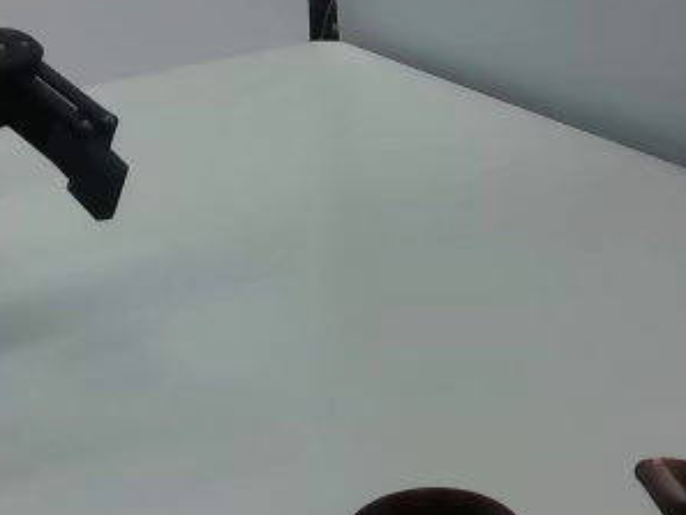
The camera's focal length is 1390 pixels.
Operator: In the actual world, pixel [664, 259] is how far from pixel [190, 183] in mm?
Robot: A string stretched from pixel [664, 259] to pixel [190, 183] would measure 257 millimetres.
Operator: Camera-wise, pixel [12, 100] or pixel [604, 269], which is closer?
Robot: Pixel [12, 100] and pixel [604, 269] differ in depth, and the closer of them is pixel [12, 100].
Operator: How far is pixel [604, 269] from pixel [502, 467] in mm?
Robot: Straight-line distance, pixel [604, 269] to pixel [502, 467]: 173 millimetres.
